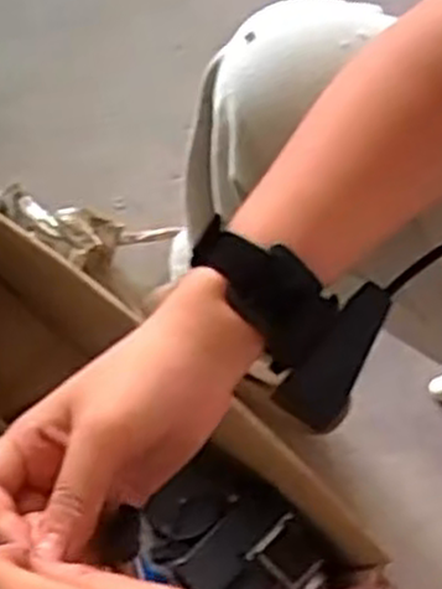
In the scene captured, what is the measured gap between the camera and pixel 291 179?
412mm

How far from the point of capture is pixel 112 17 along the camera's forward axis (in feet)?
3.61

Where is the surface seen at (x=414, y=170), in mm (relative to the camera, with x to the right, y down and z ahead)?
(87, -57, 419)

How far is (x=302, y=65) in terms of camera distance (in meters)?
0.48

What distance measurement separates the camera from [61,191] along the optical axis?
0.99 metres

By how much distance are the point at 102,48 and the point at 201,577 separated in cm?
65.5

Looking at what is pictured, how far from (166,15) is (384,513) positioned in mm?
647

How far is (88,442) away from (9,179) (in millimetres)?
692

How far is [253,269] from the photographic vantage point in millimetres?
392

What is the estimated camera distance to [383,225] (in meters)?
0.43

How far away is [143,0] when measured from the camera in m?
1.10

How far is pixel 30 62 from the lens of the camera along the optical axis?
3.508ft

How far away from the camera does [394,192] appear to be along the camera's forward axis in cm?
41.9

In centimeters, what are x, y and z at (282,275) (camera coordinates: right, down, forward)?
(2.6, -0.8, 39.5)

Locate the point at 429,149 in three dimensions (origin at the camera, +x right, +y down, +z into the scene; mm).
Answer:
(94, -66, 420)

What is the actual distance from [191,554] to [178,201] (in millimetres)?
400
